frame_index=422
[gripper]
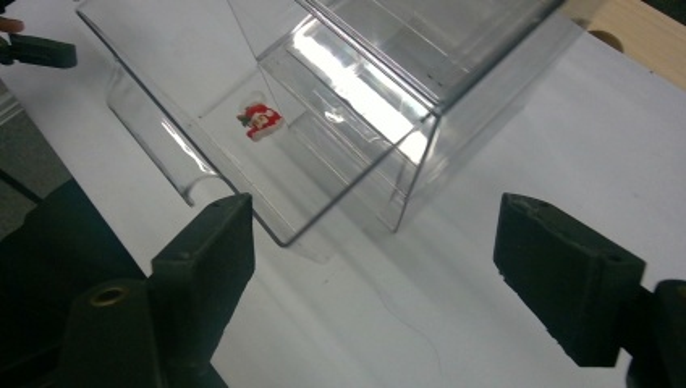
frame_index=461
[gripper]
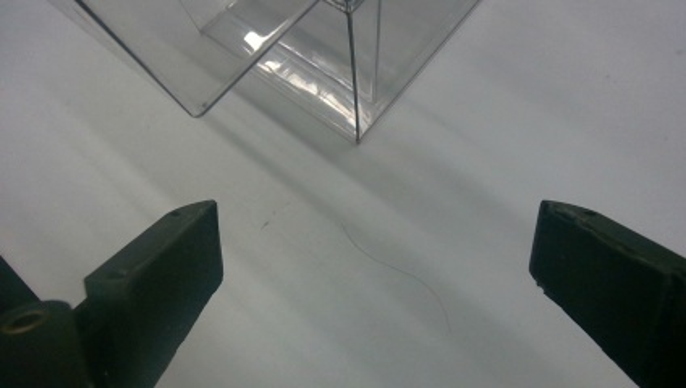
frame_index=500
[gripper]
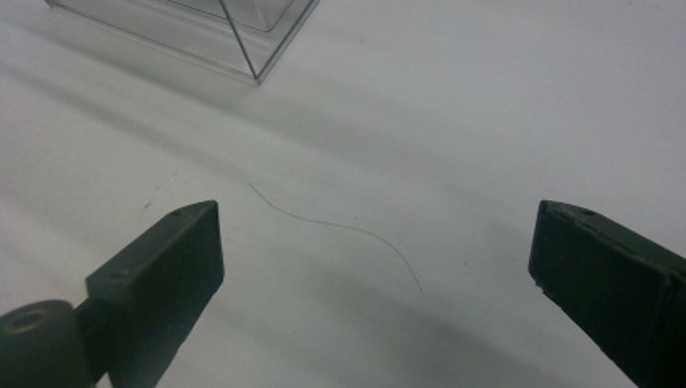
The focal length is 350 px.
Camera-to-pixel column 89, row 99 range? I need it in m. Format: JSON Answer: {"answer_m": 0.184}
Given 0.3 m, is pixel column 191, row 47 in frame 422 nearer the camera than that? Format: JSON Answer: {"answer": false}
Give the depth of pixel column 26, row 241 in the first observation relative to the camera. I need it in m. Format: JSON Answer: {"answer_m": 0.402}
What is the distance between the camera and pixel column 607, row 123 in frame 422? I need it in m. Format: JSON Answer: {"answer_m": 0.334}
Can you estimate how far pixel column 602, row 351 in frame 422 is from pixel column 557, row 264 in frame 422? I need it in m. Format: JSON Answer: {"answer_m": 0.018}
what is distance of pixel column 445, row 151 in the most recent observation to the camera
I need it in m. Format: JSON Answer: {"answer_m": 0.154}
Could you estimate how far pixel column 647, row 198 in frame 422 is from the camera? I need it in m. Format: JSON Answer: {"answer_m": 0.311}
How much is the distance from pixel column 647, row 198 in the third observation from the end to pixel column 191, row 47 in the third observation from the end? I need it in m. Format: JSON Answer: {"answer_m": 0.493}
